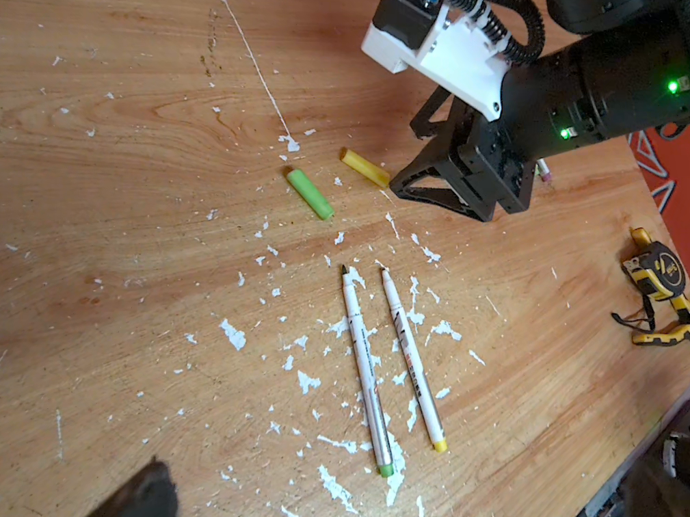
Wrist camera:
[request] Are the fingertips left or right of the green cap at pixel (297, 178) from this viewpoint?
[reply] right
[request] Does a 0.7 metres forward stroke of the gripper leave the fingertips short of the yellow cap at pixel (355, 161)?
[reply] nope
[request] Which lateral direction should the end effector move to get clear of the yellow cap at pixel (355, 161)?
[reply] right
